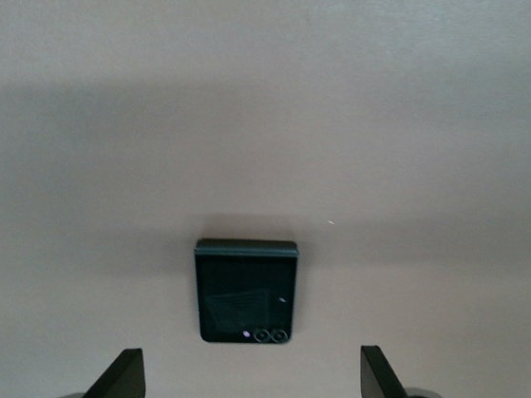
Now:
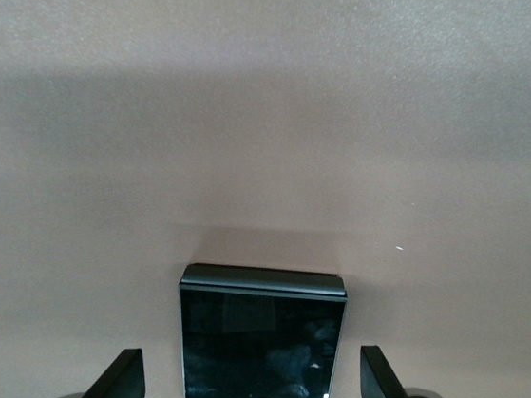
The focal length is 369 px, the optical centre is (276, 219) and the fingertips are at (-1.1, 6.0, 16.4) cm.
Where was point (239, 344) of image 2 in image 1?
[233, 288]
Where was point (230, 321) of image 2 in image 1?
[227, 274]
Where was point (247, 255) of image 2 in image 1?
[236, 230]
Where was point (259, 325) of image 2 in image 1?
[246, 275]
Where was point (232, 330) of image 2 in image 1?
[229, 279]
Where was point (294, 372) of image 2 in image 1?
[269, 306]
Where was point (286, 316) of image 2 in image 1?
[262, 268]
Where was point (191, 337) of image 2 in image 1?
[203, 285]
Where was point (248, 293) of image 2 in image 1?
[238, 254]
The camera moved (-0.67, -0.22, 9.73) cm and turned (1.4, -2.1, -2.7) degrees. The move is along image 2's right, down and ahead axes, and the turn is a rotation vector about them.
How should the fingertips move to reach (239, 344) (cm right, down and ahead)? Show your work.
Match in image 1: (233, 288)
Lens distortion: small
Without the rotation = (233, 288) rotated by (-1.4, 2.1, 2.7) degrees = (243, 295)
Parallax in y = 295 - 344 = -49 px
Pixels from centre = 295 - 219 = 76 px
Depth = (focal length × move down - pixels from centre × move ahead) / parallax = (369 × (-0.22) - 76 × 9.73) / (-49) = (-81.18 - 739.48) / (-49) = -820.66 / (-49) = 16.7 cm
Right of the camera = (x - centre x) × depth / focal length = (239 - 276) × 16.7 / 369 = -1.7 cm
Down from the camera = (y - centre y) × depth / focal length = (344 - 219) × 16.7 / 369 = 5.7 cm
From the fingertips = (right, down, depth) - fingertips = (-1.7, 5.7, 16.7) - (-1.1, 6.0, 16.4) = (-0.6, -0.3, 0.3) cm
Between the fingers? yes
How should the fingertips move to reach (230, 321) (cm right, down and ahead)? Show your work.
Match in image 1: (227, 274)
Lens distortion: small
Without the rotation = (227, 274) rotated by (-1.4, 2.1, 2.7) degrees = (238, 281)
Parallax in y = 281 - 321 = -40 px
Pixels from centre = 281 - 219 = 62 px
Depth = (focal length × move down - pixels from centre × move ahead) / parallax = (369 × (-0.22) - 62 × 9.73) / (-40) = (-81.18 - 603.26) / (-40) = -684.44 / (-40) = 17.1 cm
Right of the camera = (x - centre x) × depth / focal length = (230 - 276) × 17.1 / 369 = -2.1 cm
Down from the camera = (y - centre y) × depth / focal length = (321 - 219) × 17.1 / 369 = 4.7 cm
From the fingertips = (right, down, depth) - fingertips = (-2.1, 4.7, 17.1) - (-1.1, 6.0, 16.4) = (-1.0, -1.3, 0.7) cm
Between the fingers? maybe
